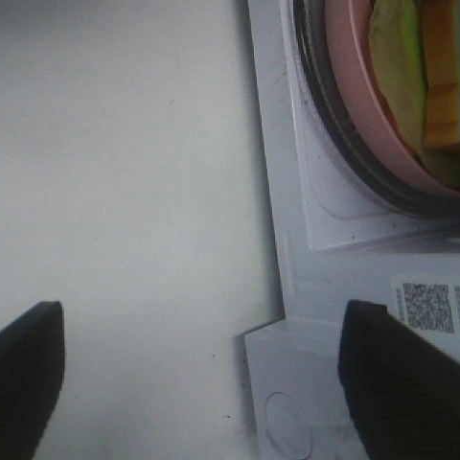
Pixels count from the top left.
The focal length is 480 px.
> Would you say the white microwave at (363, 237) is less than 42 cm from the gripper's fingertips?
Yes
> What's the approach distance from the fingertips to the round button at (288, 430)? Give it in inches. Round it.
Still 4 in.
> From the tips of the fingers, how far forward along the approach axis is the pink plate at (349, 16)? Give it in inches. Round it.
Looks like 7 in.
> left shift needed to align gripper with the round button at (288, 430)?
No
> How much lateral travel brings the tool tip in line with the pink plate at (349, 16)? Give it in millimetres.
Close to 80 mm to the right.
